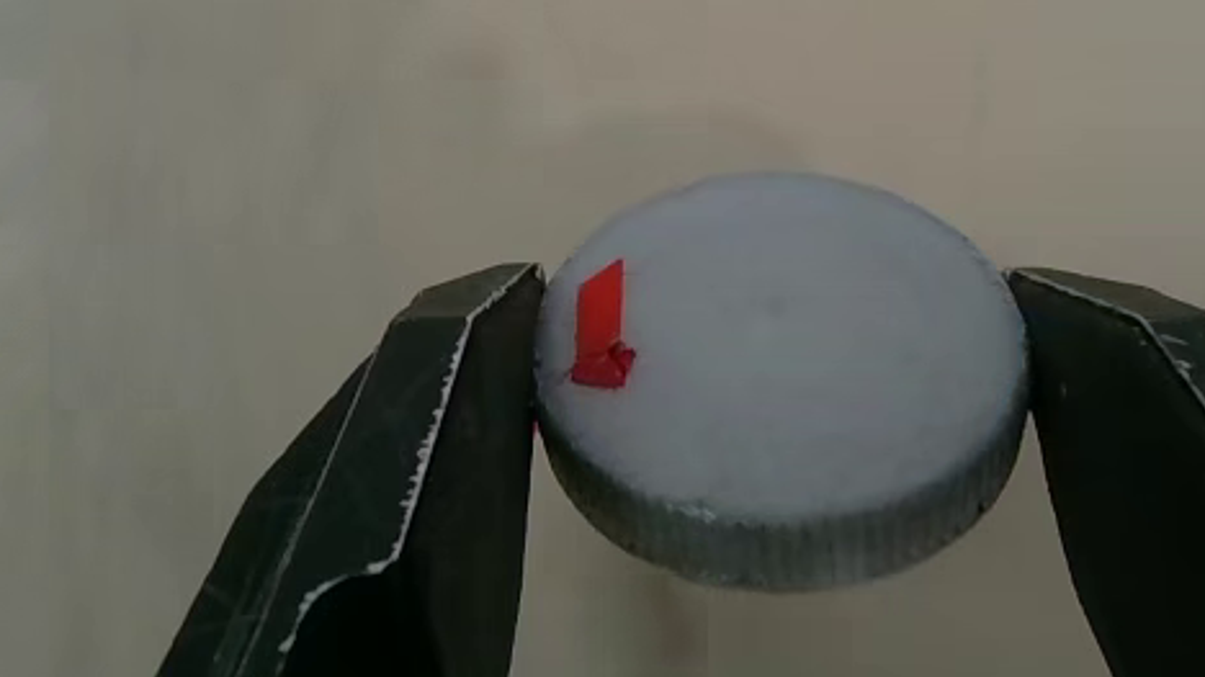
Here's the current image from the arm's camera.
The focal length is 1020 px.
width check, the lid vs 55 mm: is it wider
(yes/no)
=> no
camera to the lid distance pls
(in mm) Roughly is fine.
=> approx. 84 mm
